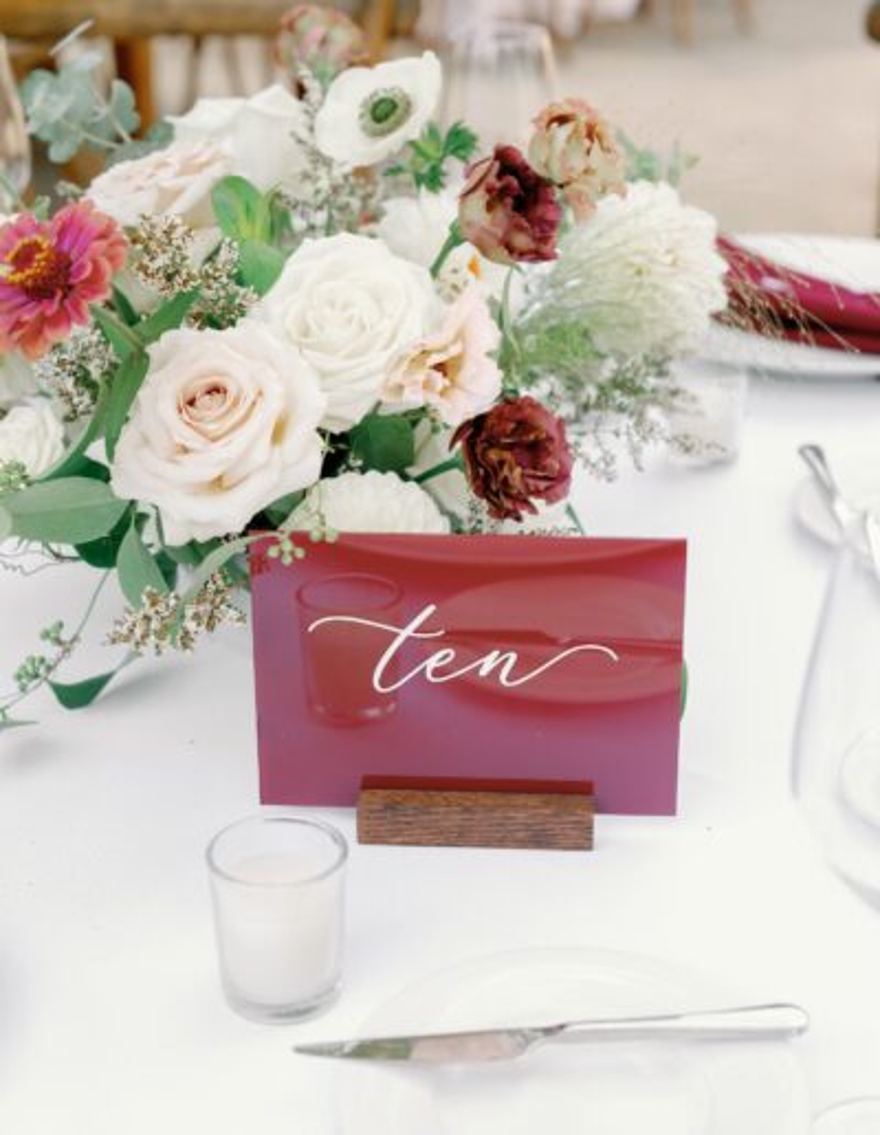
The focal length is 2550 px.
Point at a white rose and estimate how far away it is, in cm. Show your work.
Pixel: (221, 430)
Edges: (159, 511), (284, 346)
Size in the image = √((284 - 159)² + (511 - 346)²) = 207 px
True size ≈ 8.8 cm
Distance from the camera = focal length · true size / size in the image = 2550 · 8.8 / 207 = 108.4 cm
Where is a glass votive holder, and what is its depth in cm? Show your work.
Pixel: (278, 916)
Edges: (276, 817), (282, 1023)
Size in the image = √((282 - 276)² + (1023 - 817)²) = 206 px
True size ≈ 8.1 cm
Distance from the camera = focal length · true size / size in the image = 2550 · 8.1 / 206 = 100.3 cm
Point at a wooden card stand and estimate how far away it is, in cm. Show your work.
Pixel: (476, 812)
Edges: (357, 810), (592, 817)
Size in the image = √((592 - 357)² + (817 - 810)²) = 235 px
True size ≈ 10.2 cm
Distance from the camera = focal length · true size / size in the image = 2550 · 10.2 / 235 = 110.7 cm
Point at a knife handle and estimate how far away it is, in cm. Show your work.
Pixel: (691, 1026)
Edges: (546, 1037), (808, 1019)
Size in the image = √((808 - 546)² + (1037 - 1019)²) = 263 px
True size ≈ 9.9 cm
Distance from the camera = focal length · true size / size in the image = 2550 · 9.9 / 263 = 96.0 cm
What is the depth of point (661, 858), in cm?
109.5
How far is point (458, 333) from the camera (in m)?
1.089
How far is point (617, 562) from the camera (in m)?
1.066
